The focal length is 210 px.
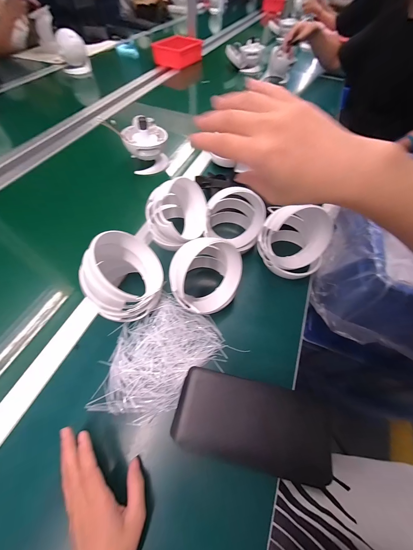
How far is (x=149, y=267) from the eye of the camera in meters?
0.382

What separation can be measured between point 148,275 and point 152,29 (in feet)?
7.717

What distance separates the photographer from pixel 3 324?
0.647m

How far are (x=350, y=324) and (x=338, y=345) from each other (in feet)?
0.599

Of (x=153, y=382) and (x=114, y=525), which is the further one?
(x=153, y=382)

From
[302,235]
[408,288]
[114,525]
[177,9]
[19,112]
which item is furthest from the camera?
[177,9]

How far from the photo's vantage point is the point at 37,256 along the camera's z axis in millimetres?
729

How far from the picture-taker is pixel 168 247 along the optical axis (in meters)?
0.451

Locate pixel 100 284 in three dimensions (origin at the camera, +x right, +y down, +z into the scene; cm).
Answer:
(-14.0, 1.2, 28.0)

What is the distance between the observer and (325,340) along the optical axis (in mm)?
518

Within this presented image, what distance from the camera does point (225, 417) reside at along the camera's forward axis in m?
0.217

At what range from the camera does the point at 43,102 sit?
1.416m

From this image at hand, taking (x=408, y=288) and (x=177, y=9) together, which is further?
(x=177, y=9)

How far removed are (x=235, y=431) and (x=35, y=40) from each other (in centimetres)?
199.3

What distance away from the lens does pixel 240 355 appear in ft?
1.142

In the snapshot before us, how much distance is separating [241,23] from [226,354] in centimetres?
283.5

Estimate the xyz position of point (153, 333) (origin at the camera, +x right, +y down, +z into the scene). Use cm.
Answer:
(-9.0, 10.0, 35.7)

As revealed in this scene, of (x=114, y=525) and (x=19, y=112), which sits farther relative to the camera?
(x=19, y=112)

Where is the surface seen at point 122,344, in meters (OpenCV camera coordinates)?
(-0.139, 0.115, 0.347)

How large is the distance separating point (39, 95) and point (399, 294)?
2.124m

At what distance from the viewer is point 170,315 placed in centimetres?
37.5

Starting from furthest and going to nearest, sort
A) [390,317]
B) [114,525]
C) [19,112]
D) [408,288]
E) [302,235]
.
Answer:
[19,112], [302,235], [390,317], [408,288], [114,525]

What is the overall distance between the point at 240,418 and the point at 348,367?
522mm
